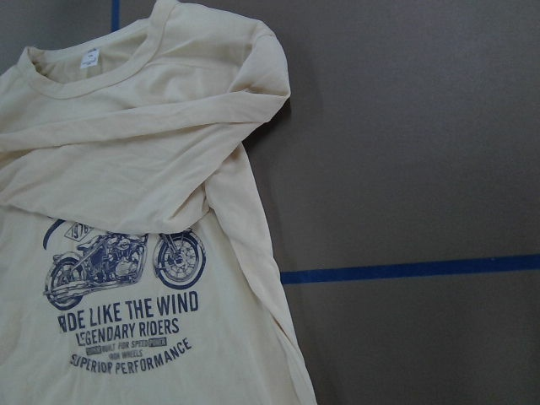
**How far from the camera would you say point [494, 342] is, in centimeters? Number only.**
26.3

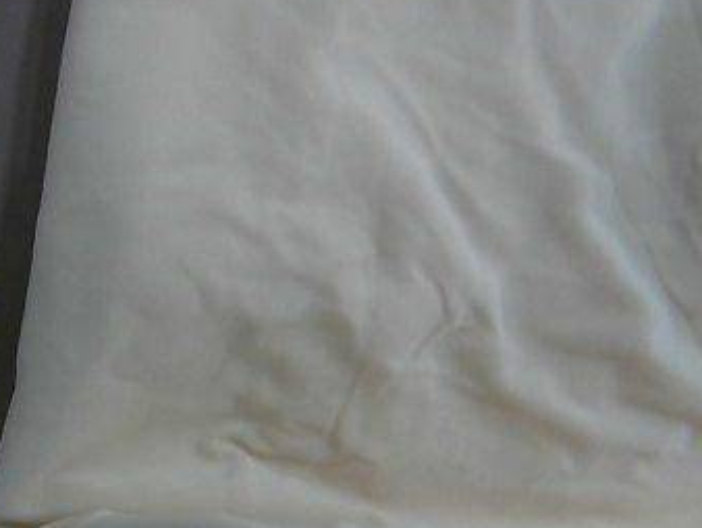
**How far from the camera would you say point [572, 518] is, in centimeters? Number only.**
32.0

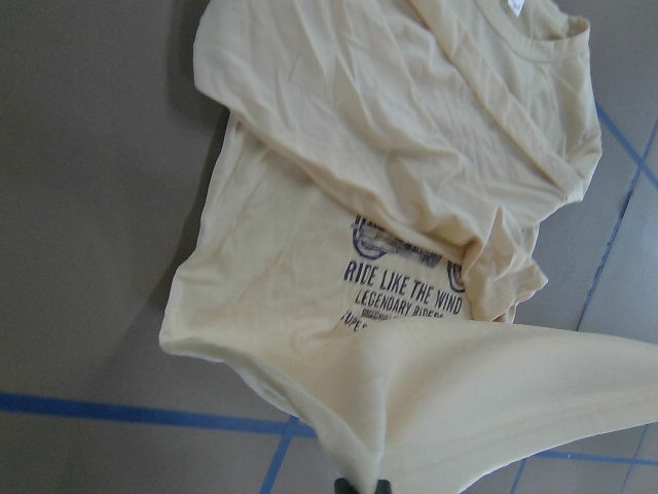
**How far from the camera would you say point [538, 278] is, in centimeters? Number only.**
49.0

